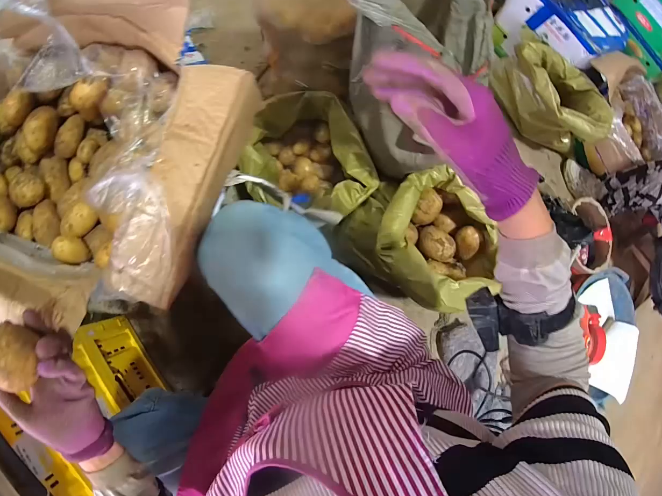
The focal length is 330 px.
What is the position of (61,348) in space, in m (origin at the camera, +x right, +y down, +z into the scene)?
(-0.255, 0.088, 0.225)

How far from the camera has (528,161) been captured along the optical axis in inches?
35.95

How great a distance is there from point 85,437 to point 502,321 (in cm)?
44.0

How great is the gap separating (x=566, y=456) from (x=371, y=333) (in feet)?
0.917

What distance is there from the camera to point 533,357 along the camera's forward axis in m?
0.270

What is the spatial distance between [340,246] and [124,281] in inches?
19.94

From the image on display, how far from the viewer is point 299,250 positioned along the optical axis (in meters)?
0.363

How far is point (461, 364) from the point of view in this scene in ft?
2.696

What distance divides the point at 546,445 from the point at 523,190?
0.182 meters

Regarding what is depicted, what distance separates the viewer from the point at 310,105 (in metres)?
0.626

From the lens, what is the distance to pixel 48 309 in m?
0.256

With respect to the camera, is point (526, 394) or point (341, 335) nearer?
point (526, 394)

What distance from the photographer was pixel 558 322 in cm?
25.5

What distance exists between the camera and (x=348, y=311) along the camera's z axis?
382 mm

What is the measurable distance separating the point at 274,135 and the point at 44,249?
568mm

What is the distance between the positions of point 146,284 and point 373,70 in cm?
29.8

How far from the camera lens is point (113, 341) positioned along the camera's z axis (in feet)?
2.277

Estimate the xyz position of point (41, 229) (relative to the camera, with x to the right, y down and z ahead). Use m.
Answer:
(-0.482, -0.050, 0.396)

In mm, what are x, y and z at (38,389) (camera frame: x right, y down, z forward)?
(-296, 134, 212)
